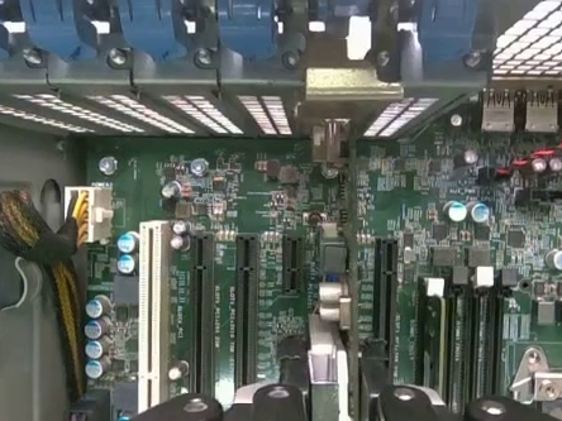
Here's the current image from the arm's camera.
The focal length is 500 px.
How far is point [485, 350] from where the picture was taken?
a. 0.31 meters
b. 0.43 meters
c. 0.22 meters
d. 0.16 meters
Answer: c.
whether point [443, 357] is farther from the viewer than point [123, 60]
a. Yes
b. No
Answer: a.
Point [217, 133] from point [312, 23], distance?
a. 0.11 meters
b. 0.07 meters
Answer: a.
In this picture, how far from the camera is point [66, 170]?
a. 0.23 meters
b. 0.09 meters
c. 0.14 meters
d. 0.35 meters
Answer: a.
Report the depth value at point [312, 23].
a. 0.11 meters
b. 0.08 meters
Answer: a.
If you stretched a string from point [443, 357] straight to point [485, 350], how long would it be?
a. 0.03 meters
b. 0.06 meters
c. 0.02 meters
Answer: c.
point [372, 410] further than 0.066 meters from cam
a. No
b. Yes
Answer: b.
What's the distance from my viewpoint to point [217, 133]?
a. 0.21 meters
b. 0.10 meters
Answer: a.
